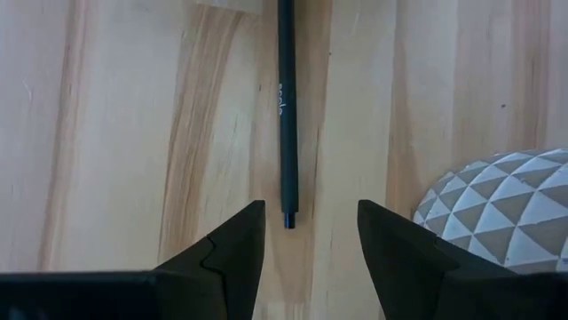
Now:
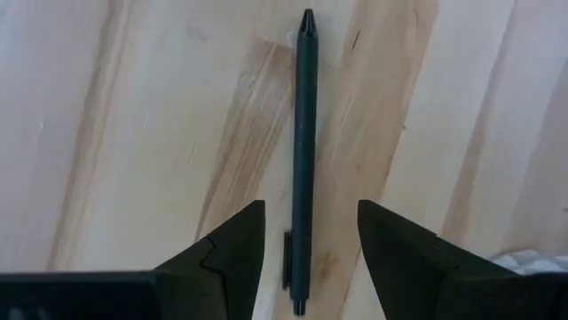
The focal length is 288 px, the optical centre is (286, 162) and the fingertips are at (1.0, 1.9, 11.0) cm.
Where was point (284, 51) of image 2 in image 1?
[214, 8]
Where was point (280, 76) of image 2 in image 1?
[214, 27]
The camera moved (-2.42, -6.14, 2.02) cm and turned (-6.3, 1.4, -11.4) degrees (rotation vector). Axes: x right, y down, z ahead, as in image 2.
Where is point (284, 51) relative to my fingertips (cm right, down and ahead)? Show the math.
Match in image 1: (214, 8)
Lens distortion: small
With the camera's turn undone = (214, 8) rotated by (6.3, -1.4, 11.4) degrees = (239, -49)
Disparity in y = -49 − 51 = -100 px
Pixels from centre = -49 − 162 = -211 px
Depth = (focal length × move down − pixels from centre × move ahead) ÷ disparity = (288 × (-6.14) − (-211) × 2.02) ÷ (-100) = (-1768.32 − (-426.22)) ÷ (-100) = -1342.1 ÷ (-100) = 13.4 cm
Right of the camera = (x − centre x) × depth ÷ focal length = (284 − 286) × 13.4 ÷ 288 = -0.1 cm
Down from the camera = (y − centre y) × depth ÷ focal length = (51 − 162) × 13.4 ÷ 288 = -5.2 cm
From the fingertips = (right, down, depth) − fingertips = (-0.1, -5.2, 13.4) − (1.0, 1.9, 11.0) = (-1.1, -7.1, 2.4) cm
Between the fingers? no
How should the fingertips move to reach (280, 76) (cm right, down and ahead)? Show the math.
Match in image 1: (214, 27)
Lens distortion: small
With the camera's turn undone = (214, 27) rotated by (6.3, -1.4, 11.4) degrees = (235, -28)
Disparity in y = -28 − 76 = -104 px
Pixels from centre = -28 − 162 = -190 px
Depth = (focal length × move down − pixels from centre × move ahead) ÷ disparity = (288 × (-6.14) − (-190) × 2.02) ÷ (-104) = (-1768.32 − (-383.8)) ÷ (-104) = -1384.52 ÷ (-104) = 13.3 cm
Right of the camera = (x − centre x) × depth ÷ focal length = (280 − 286) × 13.3 ÷ 288 = -0.3 cm
Down from the camera = (y − centre y) × depth ÷ focal length = (76 − 162) × 13.3 ÷ 288 = -4.0 cm
From the fingertips = (right, down, depth) − fingertips = (-0.3, -4.0, 13.3) − (1.0, 1.9, 11.0) = (-1.3, -5.9, 2.3) cm
Between the fingers? no
